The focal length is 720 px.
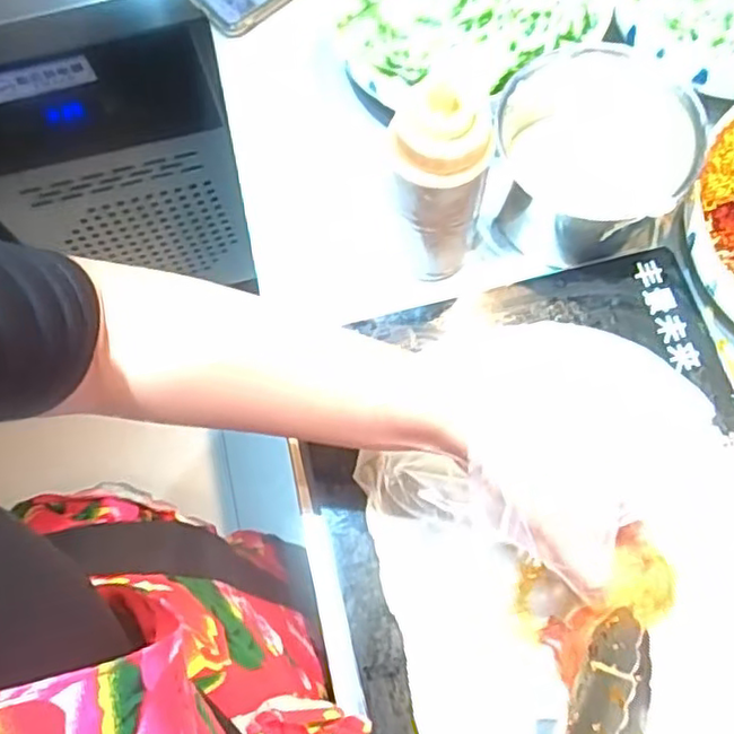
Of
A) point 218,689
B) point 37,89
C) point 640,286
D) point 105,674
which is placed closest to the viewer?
point 105,674

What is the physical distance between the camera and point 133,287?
364mm

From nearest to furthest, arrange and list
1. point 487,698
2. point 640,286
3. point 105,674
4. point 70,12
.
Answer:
point 105,674
point 487,698
point 640,286
point 70,12

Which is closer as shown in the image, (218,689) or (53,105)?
(218,689)

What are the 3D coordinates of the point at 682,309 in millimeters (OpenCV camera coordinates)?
(232, -42, 527)

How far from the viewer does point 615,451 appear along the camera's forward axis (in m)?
0.518

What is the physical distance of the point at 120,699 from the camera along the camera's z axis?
194 millimetres

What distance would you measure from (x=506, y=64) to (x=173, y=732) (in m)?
0.504

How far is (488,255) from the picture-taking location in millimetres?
582

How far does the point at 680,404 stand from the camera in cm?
50.2

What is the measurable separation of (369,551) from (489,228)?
276mm

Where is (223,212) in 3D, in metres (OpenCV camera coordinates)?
(-0.208, -0.222, 1.033)

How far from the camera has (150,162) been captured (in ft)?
2.998

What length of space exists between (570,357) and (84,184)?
67.3 cm

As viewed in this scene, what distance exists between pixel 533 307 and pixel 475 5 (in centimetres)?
25.0

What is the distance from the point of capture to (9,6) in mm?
672

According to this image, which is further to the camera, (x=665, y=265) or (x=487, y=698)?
(x=665, y=265)

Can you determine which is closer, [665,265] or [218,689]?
[218,689]

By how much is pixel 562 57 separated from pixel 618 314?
193 millimetres

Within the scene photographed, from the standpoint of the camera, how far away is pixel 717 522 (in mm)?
484

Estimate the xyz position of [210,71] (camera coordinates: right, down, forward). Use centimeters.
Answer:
(-17.2, -32.6, 78.9)

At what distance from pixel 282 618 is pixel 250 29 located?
0.511 m

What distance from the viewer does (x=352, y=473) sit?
485mm
